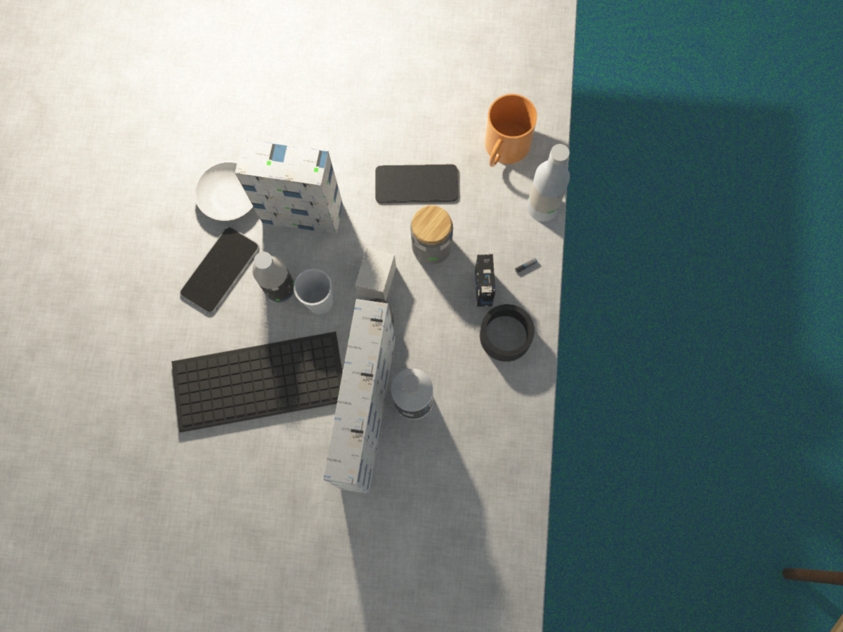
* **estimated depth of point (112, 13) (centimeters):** 173
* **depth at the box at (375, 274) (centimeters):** 150
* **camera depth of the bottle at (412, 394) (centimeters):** 136
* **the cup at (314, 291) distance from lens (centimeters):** 155
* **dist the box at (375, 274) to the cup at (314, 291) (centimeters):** 13
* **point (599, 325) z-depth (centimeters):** 221
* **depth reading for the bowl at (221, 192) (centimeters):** 161
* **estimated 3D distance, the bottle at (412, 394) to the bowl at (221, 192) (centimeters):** 58
